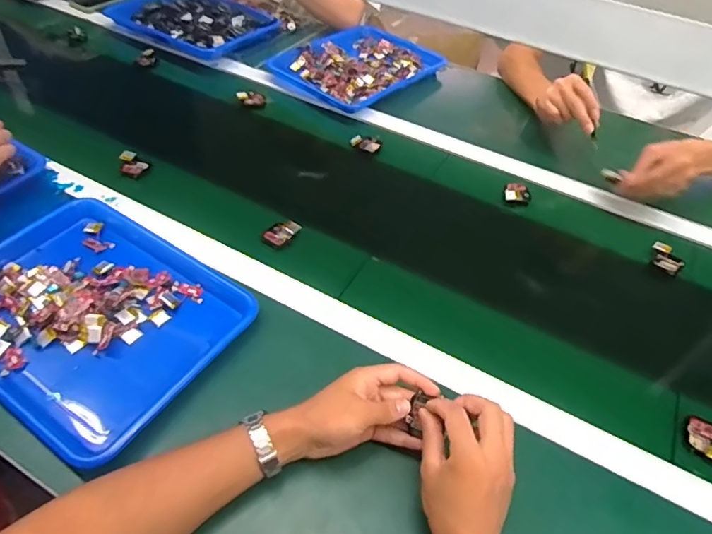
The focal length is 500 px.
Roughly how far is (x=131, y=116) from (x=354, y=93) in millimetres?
1007

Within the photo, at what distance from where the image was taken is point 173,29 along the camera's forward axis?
1.038 metres

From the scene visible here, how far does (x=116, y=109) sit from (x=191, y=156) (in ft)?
1.165

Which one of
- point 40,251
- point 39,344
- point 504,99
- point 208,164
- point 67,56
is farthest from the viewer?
point 208,164

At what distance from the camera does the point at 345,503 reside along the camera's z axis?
470 millimetres

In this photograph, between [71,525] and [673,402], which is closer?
[71,525]

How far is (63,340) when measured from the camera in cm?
55.1

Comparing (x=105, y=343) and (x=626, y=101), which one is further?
(x=626, y=101)

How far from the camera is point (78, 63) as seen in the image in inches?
53.04

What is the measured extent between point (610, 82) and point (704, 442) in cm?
76.9

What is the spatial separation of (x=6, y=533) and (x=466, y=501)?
34.9 cm

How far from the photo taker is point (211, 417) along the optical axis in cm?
54.9

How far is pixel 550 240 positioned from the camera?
1.221 m

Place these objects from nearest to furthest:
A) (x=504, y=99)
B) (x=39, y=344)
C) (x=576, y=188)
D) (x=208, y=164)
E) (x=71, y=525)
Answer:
(x=71, y=525) → (x=39, y=344) → (x=576, y=188) → (x=504, y=99) → (x=208, y=164)

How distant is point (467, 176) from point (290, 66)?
440mm

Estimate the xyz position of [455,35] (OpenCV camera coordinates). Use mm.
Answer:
(426, -993, 2157)

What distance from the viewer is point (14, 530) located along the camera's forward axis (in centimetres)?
37.3

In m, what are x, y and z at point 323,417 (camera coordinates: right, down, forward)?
(-0.030, 0.139, 0.461)

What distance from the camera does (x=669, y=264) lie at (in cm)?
71.2

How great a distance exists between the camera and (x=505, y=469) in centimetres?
41.0

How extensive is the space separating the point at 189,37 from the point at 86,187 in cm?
43.9

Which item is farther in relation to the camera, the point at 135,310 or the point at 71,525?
the point at 135,310

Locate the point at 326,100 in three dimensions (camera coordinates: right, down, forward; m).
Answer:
(-0.054, -0.305, 0.919)
